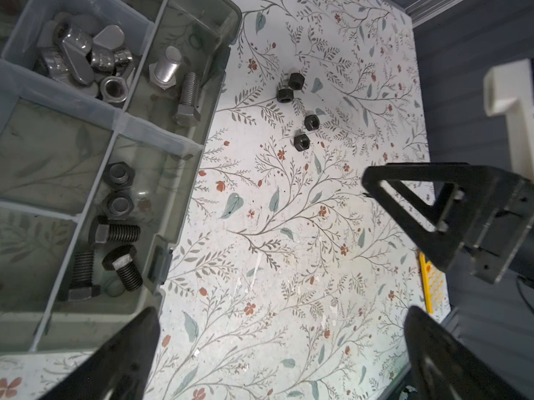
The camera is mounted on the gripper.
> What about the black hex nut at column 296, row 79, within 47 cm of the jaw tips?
yes
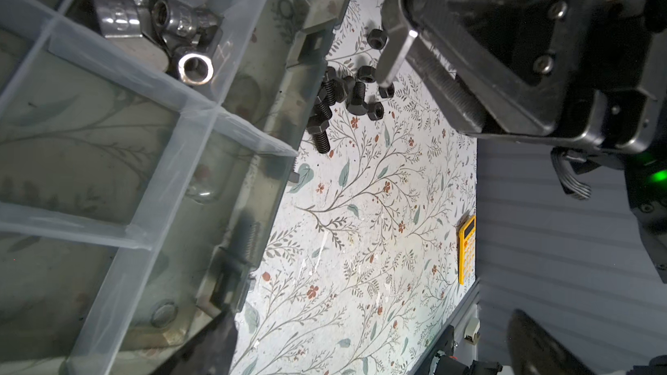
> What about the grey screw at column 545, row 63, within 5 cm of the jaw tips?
no
